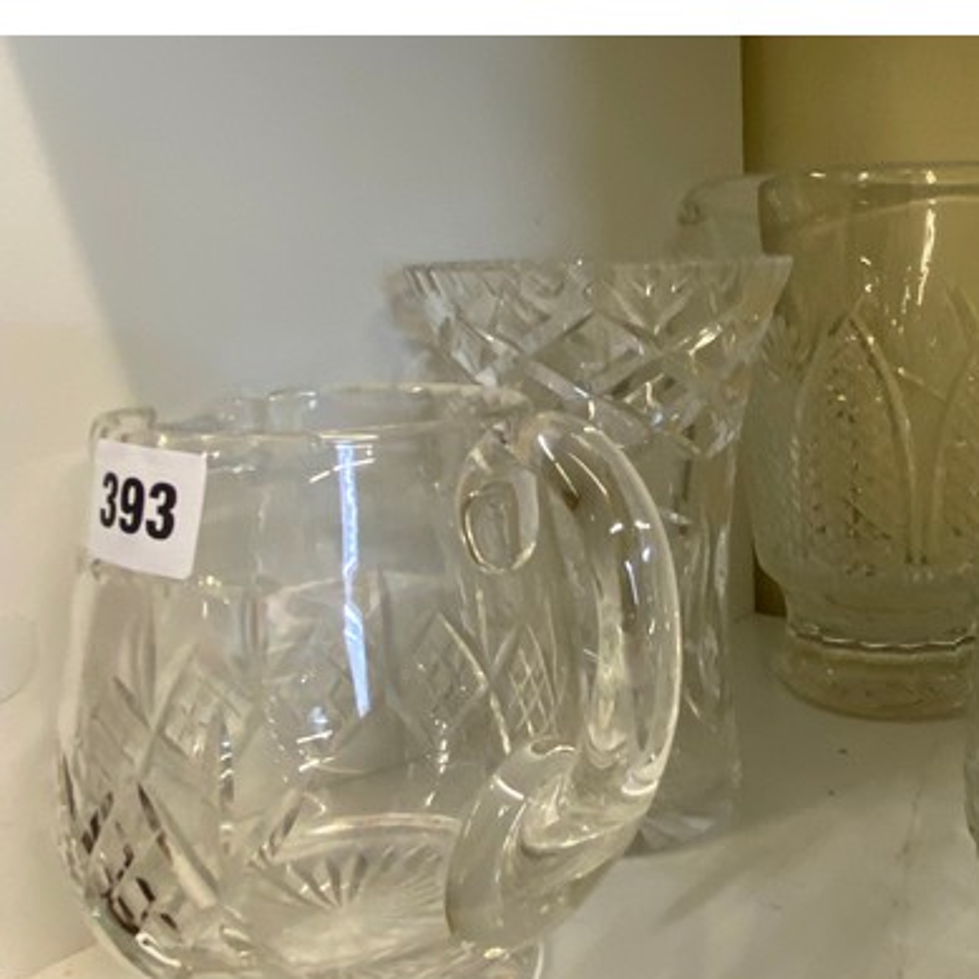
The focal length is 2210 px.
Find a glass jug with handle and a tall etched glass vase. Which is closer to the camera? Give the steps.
Glass jug with handle: at (353, 718), depth ≈ 54.6 cm
Tall etched glass vase: at (650, 408), depth ≈ 61.4 cm
Depths: 54.6 < 61.4
Closer to the camera: glass jug with handle
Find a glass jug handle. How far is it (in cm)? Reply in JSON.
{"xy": [622, 690], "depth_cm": 50.4}
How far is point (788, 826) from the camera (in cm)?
64.2
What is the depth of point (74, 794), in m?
0.530
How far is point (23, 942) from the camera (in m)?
0.573
